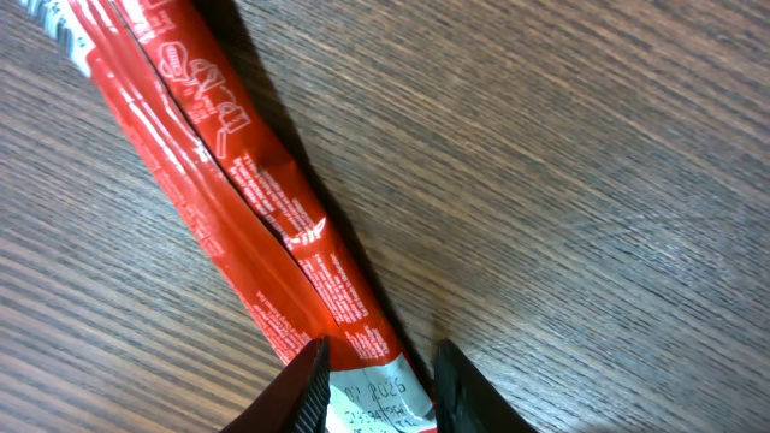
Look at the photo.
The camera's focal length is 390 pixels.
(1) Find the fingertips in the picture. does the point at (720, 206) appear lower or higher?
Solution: higher
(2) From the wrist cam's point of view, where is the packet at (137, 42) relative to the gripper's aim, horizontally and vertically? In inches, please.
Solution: 1.9 left, 2.8 up
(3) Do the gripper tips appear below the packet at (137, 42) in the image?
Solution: yes
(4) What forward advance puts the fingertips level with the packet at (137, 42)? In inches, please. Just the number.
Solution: 0.5
